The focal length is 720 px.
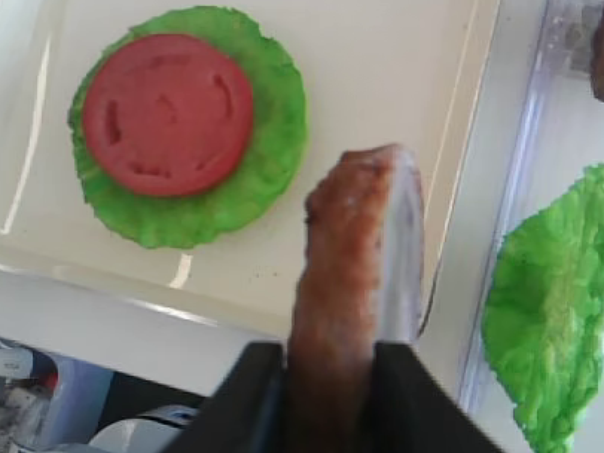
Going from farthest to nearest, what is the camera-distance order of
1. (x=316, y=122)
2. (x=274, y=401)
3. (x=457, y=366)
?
(x=316, y=122), (x=457, y=366), (x=274, y=401)

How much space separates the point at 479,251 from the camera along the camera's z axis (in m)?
0.344

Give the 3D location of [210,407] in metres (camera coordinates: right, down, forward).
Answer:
(-0.012, 0.024, 0.095)

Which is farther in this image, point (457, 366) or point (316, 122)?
point (316, 122)

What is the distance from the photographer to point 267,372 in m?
0.106

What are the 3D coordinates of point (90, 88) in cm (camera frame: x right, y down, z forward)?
(-10.3, -6.8, 36.2)

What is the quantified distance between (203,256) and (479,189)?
14.2cm

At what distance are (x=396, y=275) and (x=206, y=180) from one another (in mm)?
225

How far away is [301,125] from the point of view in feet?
1.133

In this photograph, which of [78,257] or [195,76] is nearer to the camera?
[195,76]

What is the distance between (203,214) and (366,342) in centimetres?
24.6

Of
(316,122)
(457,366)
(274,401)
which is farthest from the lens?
(316,122)

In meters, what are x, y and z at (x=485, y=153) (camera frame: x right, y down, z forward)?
(0.089, -0.035, 0.350)

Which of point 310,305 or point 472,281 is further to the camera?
point 472,281

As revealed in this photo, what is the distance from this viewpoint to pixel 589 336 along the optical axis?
0.800 feet

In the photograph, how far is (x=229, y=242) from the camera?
370 millimetres

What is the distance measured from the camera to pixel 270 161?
0.345 m

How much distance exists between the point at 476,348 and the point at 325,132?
5.10 inches

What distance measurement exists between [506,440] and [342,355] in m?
0.257

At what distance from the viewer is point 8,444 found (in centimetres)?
106.5

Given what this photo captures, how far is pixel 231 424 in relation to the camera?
0.090 metres

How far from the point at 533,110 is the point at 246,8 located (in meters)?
0.155

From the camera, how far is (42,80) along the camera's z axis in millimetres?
402
